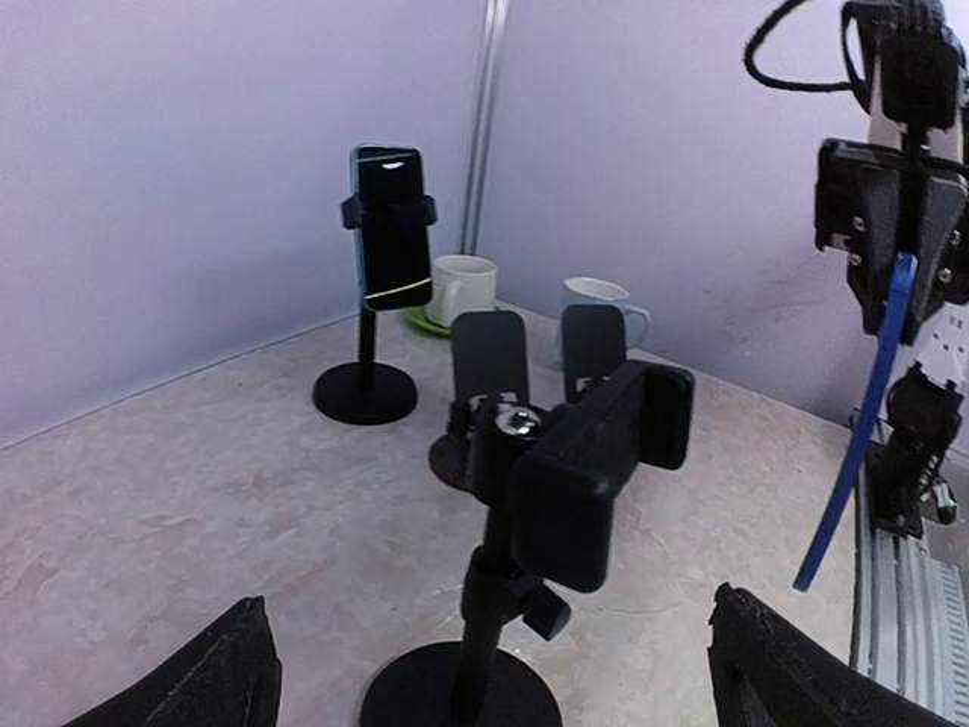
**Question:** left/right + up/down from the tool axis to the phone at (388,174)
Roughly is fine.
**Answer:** To aim the arm at the phone at (388,174), jog it 8 centimeters left and 4 centimeters up.

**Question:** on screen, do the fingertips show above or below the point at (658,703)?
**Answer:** The fingertips appear above the point at (658,703) in the image.

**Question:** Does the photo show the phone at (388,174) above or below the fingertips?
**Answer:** In the photo, the phone at (388,174) is above the fingertips.

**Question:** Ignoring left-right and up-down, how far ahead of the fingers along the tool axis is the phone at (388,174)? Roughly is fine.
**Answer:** Moving straight along its axis, the tool tip reaches the level of the phone at (388,174) after 40 centimeters.

